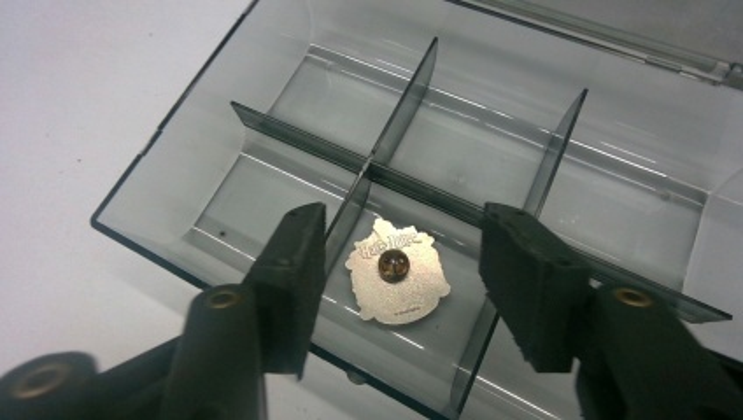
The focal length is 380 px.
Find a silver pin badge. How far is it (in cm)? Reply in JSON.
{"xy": [400, 286], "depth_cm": 13.9}
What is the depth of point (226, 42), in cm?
13.0
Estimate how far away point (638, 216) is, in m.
0.144
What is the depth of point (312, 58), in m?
0.179
